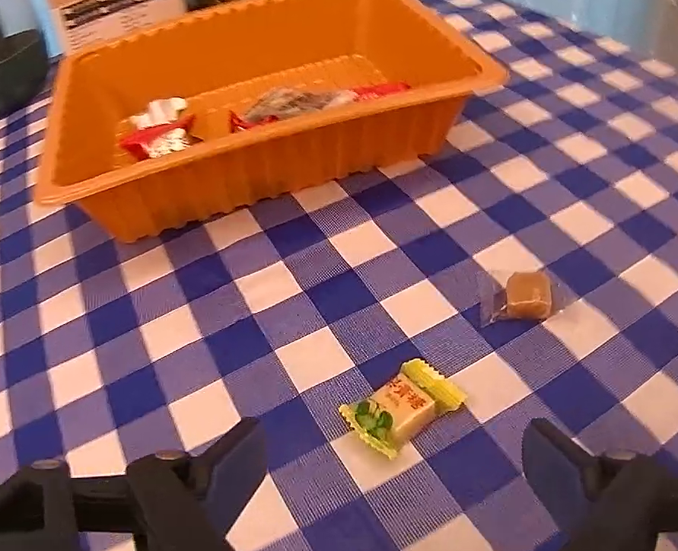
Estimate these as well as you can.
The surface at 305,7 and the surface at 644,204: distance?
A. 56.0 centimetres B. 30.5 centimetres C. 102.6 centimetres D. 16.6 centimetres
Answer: B. 30.5 centimetres
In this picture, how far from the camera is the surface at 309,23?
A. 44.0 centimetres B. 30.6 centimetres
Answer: A. 44.0 centimetres
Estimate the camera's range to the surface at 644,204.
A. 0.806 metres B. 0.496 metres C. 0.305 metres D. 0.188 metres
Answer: C. 0.305 metres
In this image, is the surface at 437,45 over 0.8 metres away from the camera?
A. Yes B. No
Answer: B. No
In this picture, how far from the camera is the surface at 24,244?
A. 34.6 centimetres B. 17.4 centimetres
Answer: A. 34.6 centimetres
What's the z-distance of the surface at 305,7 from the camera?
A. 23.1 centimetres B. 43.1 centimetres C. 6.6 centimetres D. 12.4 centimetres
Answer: B. 43.1 centimetres
